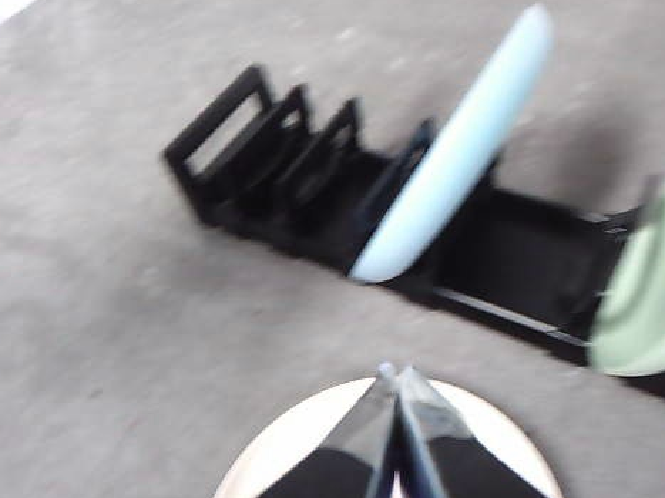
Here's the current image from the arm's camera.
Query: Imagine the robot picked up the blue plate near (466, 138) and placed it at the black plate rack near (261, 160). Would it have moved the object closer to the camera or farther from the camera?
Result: farther
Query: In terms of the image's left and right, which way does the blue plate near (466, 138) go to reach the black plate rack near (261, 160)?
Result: left
